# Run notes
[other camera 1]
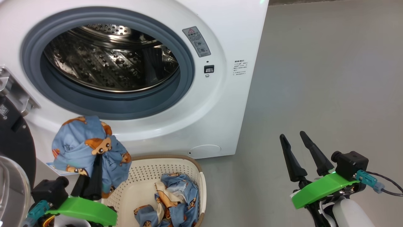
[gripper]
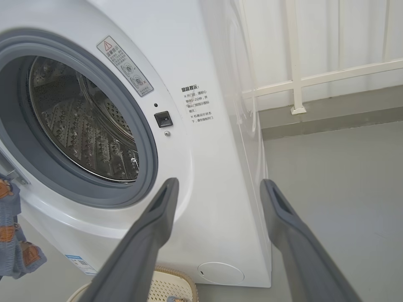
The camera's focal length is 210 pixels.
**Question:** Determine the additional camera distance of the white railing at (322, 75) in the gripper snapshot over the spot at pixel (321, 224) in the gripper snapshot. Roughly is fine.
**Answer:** 311 mm

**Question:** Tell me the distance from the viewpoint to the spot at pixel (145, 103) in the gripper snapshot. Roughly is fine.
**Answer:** 283 mm

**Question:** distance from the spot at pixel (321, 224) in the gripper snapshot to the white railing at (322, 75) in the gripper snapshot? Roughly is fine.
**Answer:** 656 mm

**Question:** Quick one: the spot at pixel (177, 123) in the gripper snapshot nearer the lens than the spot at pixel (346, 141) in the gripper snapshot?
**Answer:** Yes

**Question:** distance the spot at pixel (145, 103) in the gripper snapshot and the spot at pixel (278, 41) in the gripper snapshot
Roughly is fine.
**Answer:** 824 mm

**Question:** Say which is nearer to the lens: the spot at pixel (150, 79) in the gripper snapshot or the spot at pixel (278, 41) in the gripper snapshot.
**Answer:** The spot at pixel (150, 79) in the gripper snapshot

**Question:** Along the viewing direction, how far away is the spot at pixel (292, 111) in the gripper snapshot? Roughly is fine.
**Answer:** 1008 mm

